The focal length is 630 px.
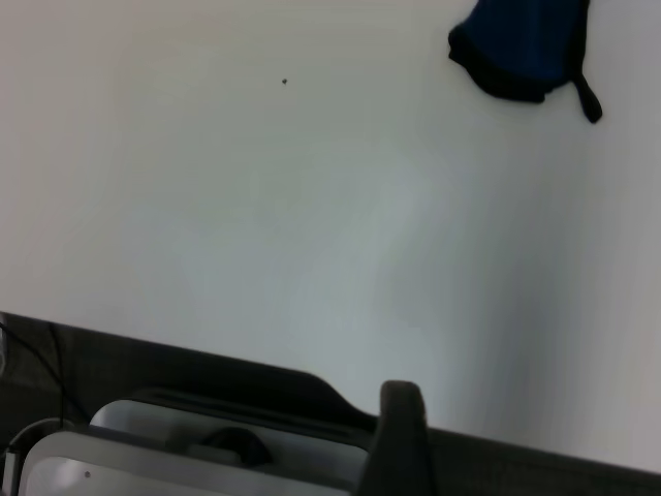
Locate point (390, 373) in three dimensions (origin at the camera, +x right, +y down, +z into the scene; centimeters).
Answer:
(5.5, 10.0, 52.2)

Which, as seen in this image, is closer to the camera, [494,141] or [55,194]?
[494,141]

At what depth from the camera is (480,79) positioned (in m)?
0.50

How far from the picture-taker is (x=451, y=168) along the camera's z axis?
50.7cm

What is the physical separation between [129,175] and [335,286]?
0.20m

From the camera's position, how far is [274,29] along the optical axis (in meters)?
0.52

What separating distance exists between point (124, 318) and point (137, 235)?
0.07m

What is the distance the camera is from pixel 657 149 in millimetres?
488

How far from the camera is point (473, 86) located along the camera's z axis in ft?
1.64

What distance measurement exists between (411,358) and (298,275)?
0.380ft

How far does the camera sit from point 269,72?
520 millimetres

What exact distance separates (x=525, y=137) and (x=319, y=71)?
0.567 ft

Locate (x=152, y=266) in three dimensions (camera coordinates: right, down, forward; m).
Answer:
(-0.148, 0.011, 0.542)

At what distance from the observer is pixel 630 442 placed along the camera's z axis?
50.2cm

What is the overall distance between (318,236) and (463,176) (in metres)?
0.13

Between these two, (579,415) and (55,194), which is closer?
(579,415)

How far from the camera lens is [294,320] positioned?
52.9 centimetres

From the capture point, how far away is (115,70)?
0.54 m

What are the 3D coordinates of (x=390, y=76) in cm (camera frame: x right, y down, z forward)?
(5.3, -14.2, 50.8)
